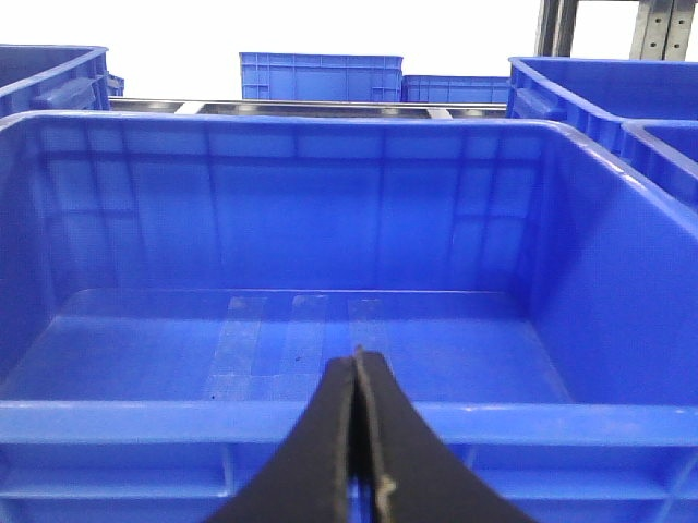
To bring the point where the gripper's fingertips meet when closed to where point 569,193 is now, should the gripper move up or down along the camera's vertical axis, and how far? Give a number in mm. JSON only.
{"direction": "up", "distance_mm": 72}

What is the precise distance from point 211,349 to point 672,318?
309mm

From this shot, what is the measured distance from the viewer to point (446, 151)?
429 millimetres

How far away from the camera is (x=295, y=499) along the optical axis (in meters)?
0.07

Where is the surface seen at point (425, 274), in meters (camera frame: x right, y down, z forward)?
(0.072, 0.022, 0.482)

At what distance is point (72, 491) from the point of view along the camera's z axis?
164mm

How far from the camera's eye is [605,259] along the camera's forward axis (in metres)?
0.34

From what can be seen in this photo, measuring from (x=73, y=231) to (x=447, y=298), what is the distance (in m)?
0.33

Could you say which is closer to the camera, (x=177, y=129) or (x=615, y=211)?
(x=615, y=211)

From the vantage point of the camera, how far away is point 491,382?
397 millimetres

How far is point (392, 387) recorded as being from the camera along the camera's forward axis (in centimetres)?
9.7

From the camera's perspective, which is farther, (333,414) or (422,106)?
(422,106)

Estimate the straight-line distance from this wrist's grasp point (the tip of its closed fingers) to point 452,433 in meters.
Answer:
0.06

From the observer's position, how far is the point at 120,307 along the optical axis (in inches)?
18.09

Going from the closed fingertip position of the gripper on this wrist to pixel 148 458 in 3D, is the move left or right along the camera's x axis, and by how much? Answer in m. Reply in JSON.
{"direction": "left", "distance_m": 0.063}

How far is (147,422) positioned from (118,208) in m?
0.33

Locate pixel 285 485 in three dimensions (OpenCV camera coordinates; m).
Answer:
(-0.008, 0.030, 0.069)

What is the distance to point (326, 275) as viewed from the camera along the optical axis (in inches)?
18.85

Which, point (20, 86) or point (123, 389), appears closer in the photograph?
point (123, 389)

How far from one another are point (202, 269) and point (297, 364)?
131 millimetres

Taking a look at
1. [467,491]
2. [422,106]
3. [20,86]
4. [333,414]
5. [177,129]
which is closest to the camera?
[467,491]

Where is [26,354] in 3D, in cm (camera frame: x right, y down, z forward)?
(-23.7, 7.8, 40.3)

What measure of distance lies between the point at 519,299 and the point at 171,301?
1.000ft

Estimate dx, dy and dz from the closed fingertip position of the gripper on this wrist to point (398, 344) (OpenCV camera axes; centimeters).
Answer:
(4.0, 4.5, 31.4)

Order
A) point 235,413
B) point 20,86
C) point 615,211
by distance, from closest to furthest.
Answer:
point 235,413, point 615,211, point 20,86

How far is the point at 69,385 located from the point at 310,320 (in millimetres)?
183

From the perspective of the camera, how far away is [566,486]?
172 millimetres
